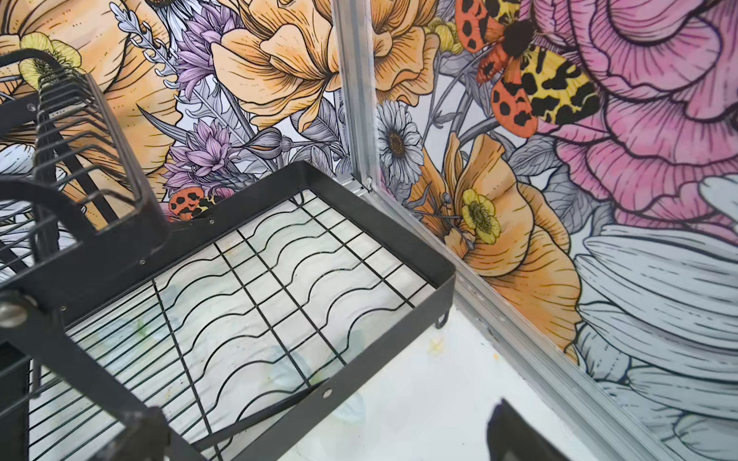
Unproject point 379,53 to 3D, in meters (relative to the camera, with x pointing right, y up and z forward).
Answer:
(0.010, 0.221, 0.444)

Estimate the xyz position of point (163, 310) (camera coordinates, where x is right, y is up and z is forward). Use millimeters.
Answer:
(-249, -91, 358)

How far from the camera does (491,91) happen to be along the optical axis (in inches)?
12.62

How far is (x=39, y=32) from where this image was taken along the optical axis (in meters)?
0.286

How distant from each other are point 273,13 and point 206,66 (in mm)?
104

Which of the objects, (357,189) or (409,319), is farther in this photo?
(357,189)

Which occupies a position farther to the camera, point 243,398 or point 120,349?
point 120,349

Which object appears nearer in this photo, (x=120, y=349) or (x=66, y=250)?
(x=66, y=250)

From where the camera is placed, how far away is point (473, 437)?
279 mm

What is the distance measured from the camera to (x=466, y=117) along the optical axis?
0.360m

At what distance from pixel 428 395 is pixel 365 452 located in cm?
7.2

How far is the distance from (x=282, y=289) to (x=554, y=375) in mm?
310

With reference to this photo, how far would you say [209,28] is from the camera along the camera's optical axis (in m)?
0.365

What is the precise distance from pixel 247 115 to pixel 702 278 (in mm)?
474

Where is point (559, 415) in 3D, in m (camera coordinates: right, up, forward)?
(0.154, -0.144, 0.289)

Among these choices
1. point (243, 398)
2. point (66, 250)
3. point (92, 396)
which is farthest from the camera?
point (243, 398)

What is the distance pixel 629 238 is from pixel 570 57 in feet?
0.432

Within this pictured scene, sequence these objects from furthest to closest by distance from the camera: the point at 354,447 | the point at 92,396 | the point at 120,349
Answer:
the point at 120,349 → the point at 354,447 → the point at 92,396

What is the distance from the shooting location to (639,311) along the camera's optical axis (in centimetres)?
28.4

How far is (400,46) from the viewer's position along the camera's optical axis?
403 millimetres

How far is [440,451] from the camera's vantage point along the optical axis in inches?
10.69

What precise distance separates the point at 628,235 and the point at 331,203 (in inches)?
12.51

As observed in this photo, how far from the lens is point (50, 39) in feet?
0.958
